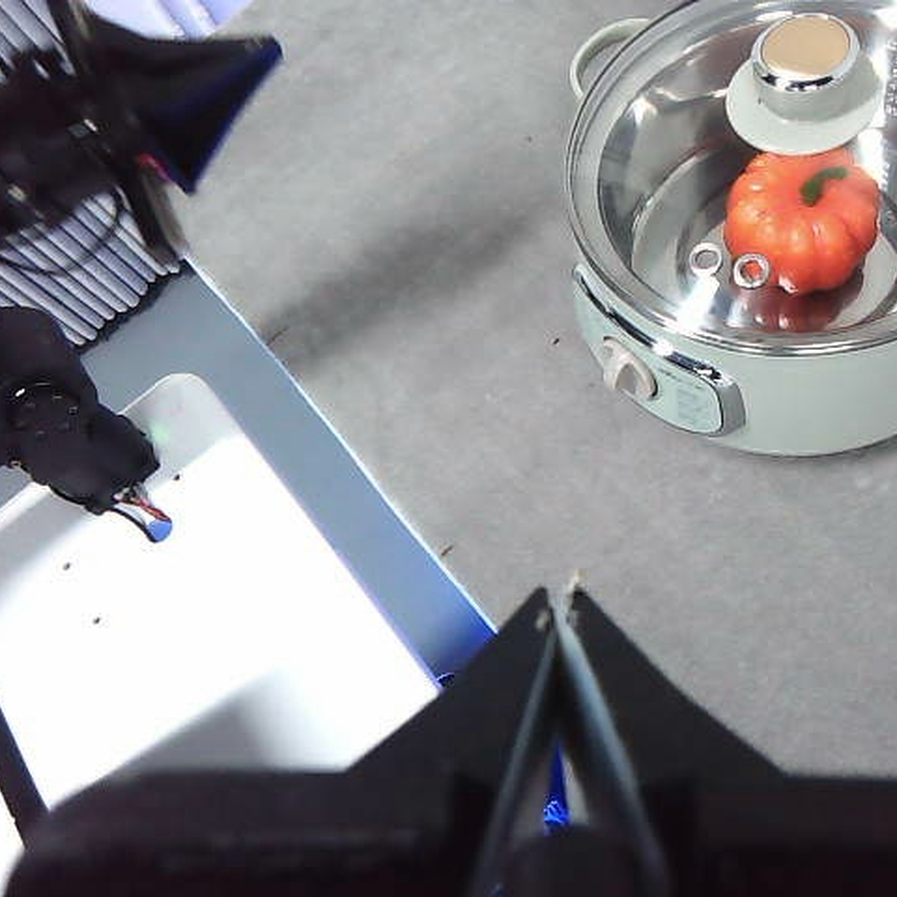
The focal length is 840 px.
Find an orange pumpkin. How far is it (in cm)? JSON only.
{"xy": [798, 210], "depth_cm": 44.0}
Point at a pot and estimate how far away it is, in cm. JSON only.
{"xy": [757, 369], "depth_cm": 39.3}
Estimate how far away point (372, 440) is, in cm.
56.5
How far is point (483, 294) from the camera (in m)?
0.595
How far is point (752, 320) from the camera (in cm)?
49.9
